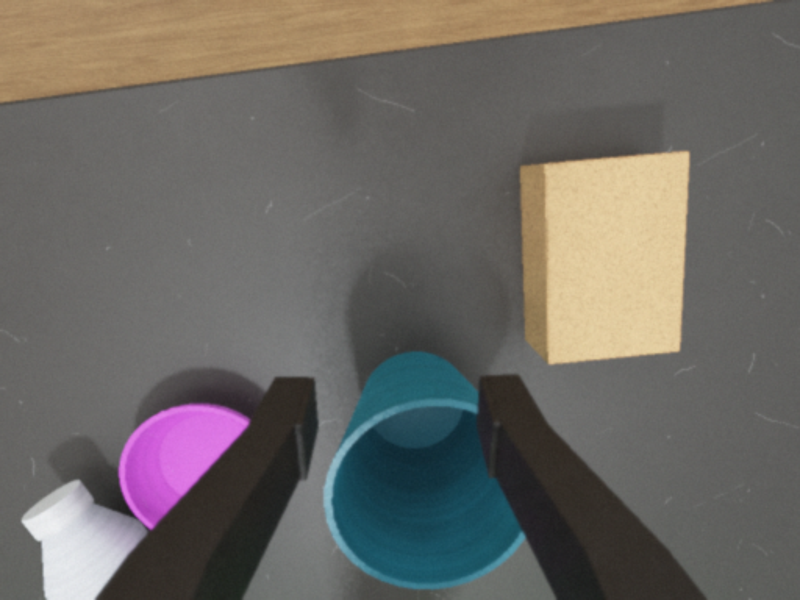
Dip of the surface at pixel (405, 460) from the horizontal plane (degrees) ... 81
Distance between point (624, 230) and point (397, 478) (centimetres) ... 17.2
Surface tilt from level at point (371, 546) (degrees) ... 82
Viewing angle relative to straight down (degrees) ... 14
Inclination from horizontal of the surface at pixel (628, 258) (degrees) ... 0
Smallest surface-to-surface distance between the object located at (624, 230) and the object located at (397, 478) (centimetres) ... 3.7
